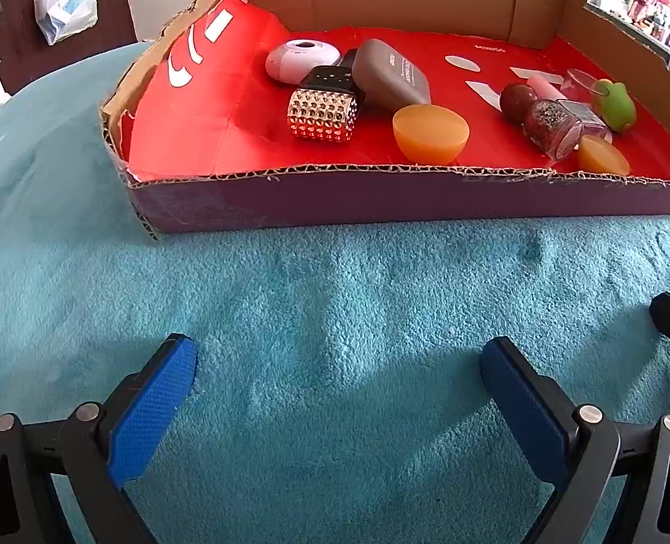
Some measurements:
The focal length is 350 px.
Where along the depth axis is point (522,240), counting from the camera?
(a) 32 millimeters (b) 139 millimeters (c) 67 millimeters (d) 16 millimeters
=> (b)
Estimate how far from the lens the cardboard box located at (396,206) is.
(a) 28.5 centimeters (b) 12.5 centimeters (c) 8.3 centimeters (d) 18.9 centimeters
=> (b)
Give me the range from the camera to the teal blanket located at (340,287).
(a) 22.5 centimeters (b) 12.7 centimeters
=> (b)
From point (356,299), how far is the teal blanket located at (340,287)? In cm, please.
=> 0.8 centimeters.
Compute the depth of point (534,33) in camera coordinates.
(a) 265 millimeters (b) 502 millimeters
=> (a)
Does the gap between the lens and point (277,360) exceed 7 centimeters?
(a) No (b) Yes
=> (b)
